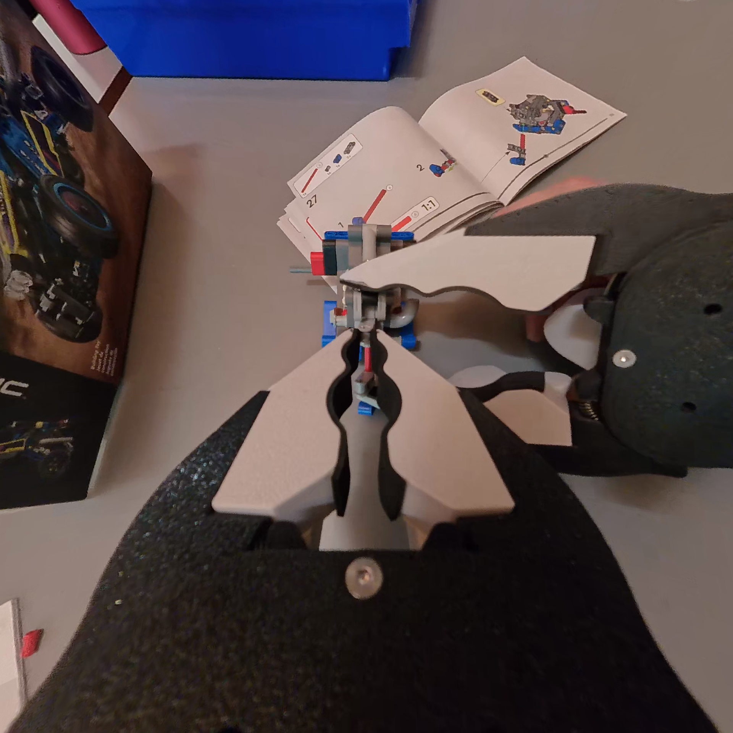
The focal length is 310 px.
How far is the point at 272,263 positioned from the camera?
22.7 cm

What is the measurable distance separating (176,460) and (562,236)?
222 mm

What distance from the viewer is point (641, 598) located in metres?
0.15

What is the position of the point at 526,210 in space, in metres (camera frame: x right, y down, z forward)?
(0.053, -0.052, 0.101)

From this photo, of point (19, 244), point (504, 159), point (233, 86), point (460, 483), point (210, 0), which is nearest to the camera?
point (460, 483)

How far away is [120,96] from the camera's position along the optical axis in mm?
307

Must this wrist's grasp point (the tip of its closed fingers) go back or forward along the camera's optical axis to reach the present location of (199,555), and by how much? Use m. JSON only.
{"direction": "back", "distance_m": 0.096}

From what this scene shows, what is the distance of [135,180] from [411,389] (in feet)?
0.93

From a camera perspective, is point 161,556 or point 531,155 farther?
point 531,155

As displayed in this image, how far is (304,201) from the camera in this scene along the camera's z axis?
23.5 cm

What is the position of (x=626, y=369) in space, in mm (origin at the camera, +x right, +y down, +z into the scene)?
(85, 1, 100)

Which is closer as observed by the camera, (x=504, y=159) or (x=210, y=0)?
(x=504, y=159)

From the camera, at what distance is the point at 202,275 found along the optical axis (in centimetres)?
22.9

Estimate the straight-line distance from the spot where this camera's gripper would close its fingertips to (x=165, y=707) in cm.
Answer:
13.0

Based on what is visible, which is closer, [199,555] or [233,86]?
[199,555]

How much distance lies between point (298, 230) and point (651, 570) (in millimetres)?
289

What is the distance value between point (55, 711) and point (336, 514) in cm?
13.5

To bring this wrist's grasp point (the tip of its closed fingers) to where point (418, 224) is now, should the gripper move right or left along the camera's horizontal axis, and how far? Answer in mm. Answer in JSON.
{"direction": "right", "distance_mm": 35}

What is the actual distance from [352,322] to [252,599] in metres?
0.13

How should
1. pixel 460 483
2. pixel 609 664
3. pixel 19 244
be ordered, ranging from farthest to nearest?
pixel 19 244 > pixel 460 483 > pixel 609 664

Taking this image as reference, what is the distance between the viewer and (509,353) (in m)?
0.19

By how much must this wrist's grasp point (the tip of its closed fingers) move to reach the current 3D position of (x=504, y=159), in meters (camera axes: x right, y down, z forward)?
(0.100, -0.136, 0.070)

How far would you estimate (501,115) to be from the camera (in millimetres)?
238

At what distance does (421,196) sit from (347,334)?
5.39 inches

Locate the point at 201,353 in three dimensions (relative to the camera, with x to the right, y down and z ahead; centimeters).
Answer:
(-11.2, -0.9, 20.9)

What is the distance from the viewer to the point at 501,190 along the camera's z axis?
0.22m

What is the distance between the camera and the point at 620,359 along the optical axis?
3.93 inches
